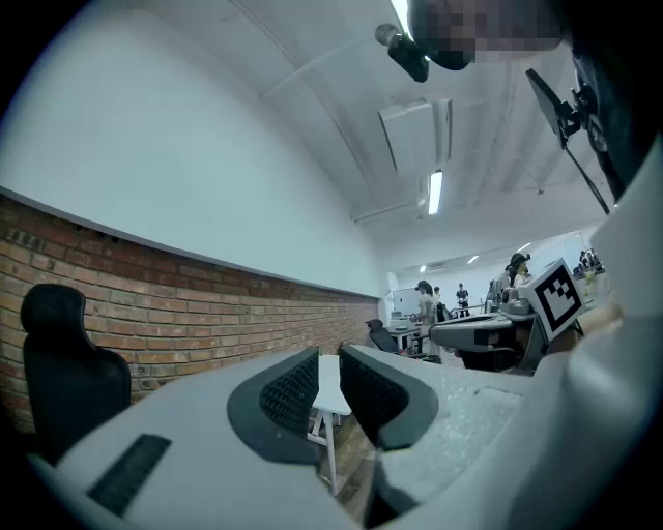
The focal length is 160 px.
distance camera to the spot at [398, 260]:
3.79 m.
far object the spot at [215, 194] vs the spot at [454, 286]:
The spot at [454, 286].
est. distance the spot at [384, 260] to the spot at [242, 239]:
3.65 m.
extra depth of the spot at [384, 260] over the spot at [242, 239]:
3.13 m.
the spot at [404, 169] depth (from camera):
1.69 m.
